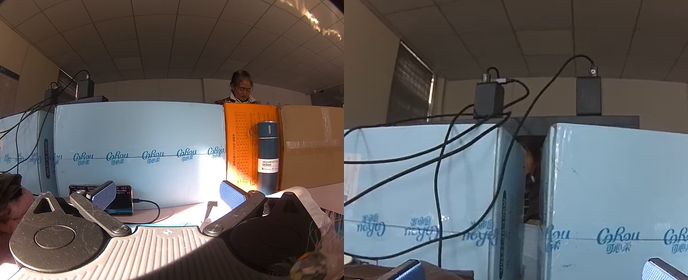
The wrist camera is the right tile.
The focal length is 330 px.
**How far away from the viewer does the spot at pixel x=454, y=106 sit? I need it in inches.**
The spot at pixel x=454, y=106 sits about 170.9in away.

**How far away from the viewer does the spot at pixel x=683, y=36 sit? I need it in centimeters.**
It's 285.7cm away.

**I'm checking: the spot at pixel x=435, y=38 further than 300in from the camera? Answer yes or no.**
No.

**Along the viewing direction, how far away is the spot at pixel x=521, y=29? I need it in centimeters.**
The depth is 313.5cm.

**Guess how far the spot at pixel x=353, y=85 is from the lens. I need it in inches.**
Maybe 101.2in.

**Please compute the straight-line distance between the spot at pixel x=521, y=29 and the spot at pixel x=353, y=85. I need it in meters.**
Somewhere around 1.625m.

